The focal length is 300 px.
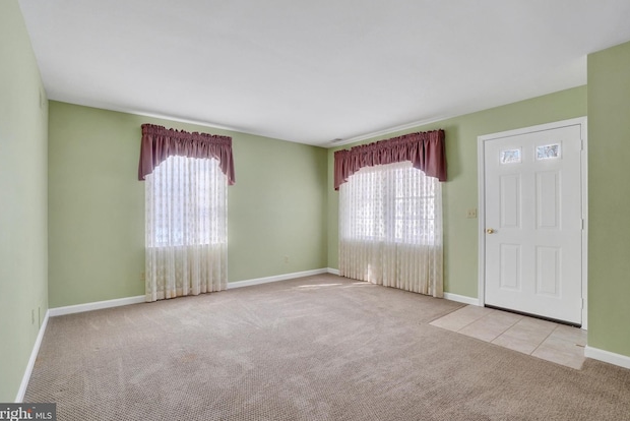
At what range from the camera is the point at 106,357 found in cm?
260

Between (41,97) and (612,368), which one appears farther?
(41,97)

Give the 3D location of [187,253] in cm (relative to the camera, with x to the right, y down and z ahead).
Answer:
(-190, 64, 447)

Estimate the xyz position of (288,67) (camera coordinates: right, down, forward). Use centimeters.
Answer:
(-25, -134, 282)

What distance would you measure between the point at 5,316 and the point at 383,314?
11.0 feet

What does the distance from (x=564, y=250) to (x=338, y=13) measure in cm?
345

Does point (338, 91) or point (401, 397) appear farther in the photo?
point (338, 91)

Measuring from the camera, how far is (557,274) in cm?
346

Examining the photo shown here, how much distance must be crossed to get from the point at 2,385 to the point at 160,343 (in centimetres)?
136

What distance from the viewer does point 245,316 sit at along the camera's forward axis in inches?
143

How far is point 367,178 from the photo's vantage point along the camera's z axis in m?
5.48

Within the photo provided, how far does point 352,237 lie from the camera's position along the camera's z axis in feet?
18.9

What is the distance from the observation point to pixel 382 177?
5.20 meters

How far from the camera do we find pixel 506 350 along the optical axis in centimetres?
280

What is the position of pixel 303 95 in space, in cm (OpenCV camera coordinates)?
(-14, -134, 349)

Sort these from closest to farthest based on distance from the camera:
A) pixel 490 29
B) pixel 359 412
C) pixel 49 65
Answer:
pixel 359 412, pixel 490 29, pixel 49 65

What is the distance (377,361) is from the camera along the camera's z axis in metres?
2.56

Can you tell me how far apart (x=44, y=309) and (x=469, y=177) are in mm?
5400

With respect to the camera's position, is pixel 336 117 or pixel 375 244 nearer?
pixel 336 117

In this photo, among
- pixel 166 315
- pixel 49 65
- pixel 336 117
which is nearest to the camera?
pixel 49 65

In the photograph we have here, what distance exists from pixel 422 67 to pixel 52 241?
14.9ft

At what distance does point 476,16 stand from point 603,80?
4.69 ft

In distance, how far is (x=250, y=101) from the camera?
3.67 meters
